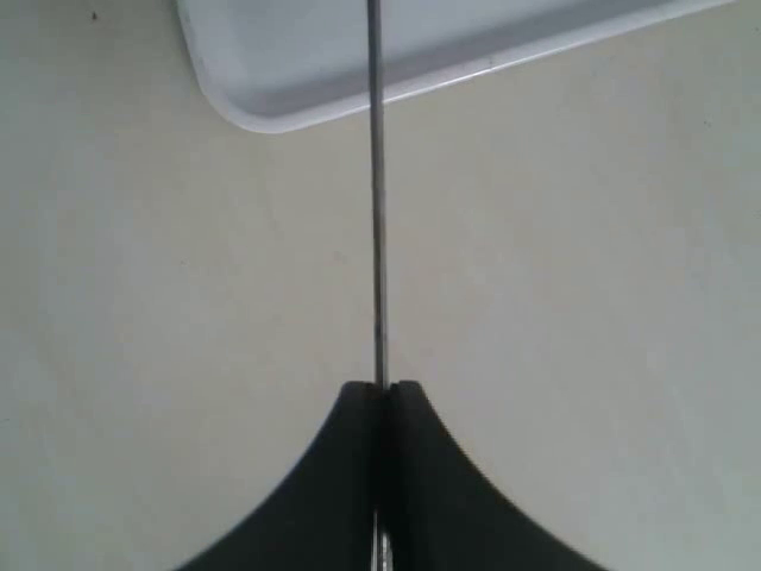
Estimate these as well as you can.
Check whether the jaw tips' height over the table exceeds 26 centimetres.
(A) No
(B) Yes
(A)
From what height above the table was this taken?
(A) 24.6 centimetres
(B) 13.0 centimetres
(A)
